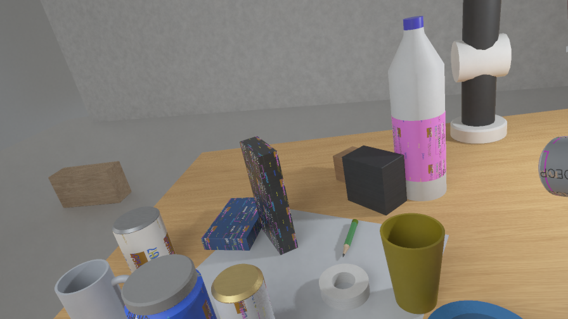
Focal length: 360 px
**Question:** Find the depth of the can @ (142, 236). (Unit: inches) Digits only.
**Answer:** 21.7

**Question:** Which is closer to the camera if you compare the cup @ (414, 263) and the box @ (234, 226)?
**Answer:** cup

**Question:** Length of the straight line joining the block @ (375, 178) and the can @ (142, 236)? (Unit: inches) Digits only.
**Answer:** 15.2

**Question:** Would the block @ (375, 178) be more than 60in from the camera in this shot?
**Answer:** Nope

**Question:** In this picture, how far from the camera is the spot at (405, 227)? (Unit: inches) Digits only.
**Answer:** 18.0

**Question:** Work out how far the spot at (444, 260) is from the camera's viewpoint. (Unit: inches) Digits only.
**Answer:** 20.3

